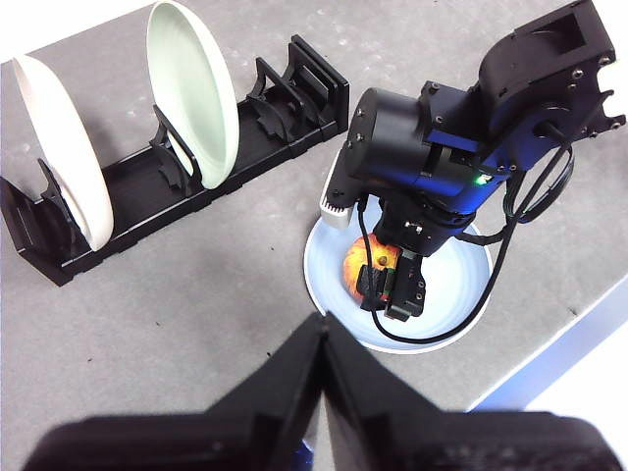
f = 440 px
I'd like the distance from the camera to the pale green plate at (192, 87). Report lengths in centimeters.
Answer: 51.7 centimetres
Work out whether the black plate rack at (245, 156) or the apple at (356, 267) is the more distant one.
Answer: the black plate rack
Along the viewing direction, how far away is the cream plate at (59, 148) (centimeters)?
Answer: 36.8 centimetres
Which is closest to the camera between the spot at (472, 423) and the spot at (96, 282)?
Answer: the spot at (472, 423)
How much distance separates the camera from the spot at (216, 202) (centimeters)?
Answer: 55.0 centimetres
